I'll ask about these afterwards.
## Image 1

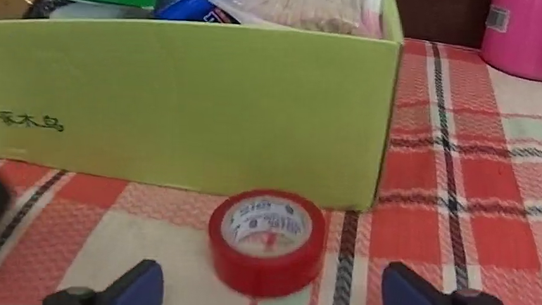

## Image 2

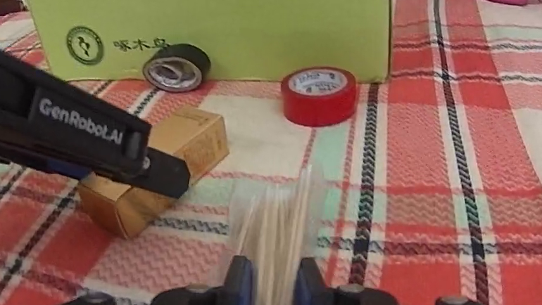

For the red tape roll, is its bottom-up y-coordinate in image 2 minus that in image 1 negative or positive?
positive
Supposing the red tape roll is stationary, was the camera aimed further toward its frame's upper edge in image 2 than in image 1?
no
